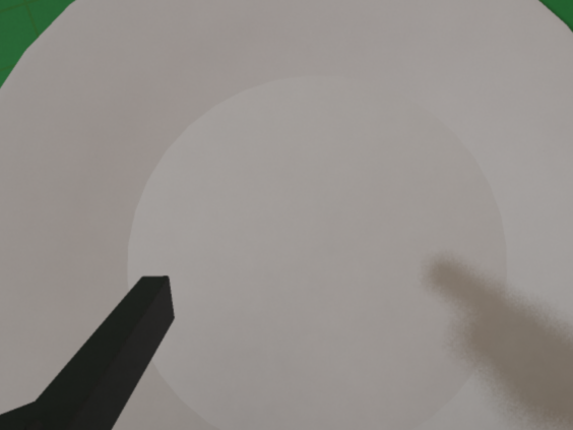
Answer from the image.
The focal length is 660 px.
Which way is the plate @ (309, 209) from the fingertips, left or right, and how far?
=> left by 2.2 cm
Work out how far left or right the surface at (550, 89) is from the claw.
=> right by 6.3 cm
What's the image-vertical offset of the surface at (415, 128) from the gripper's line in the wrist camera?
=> up by 0.7 cm
